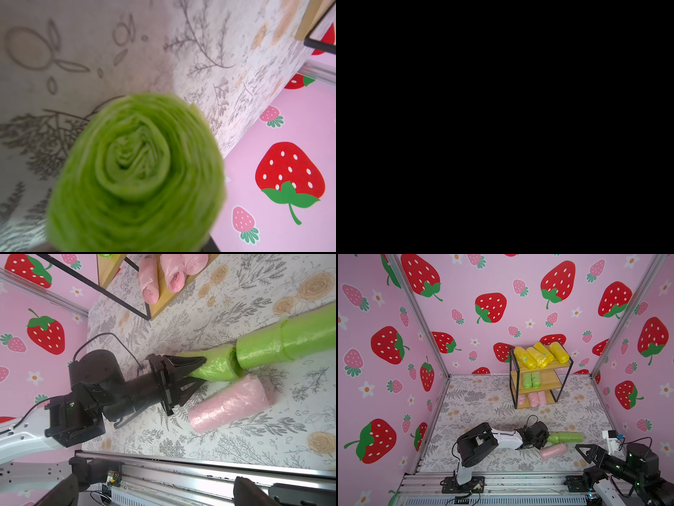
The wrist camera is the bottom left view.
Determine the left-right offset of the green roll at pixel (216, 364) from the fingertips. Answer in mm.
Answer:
107 mm to the right
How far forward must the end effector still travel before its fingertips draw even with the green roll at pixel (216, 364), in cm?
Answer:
22 cm
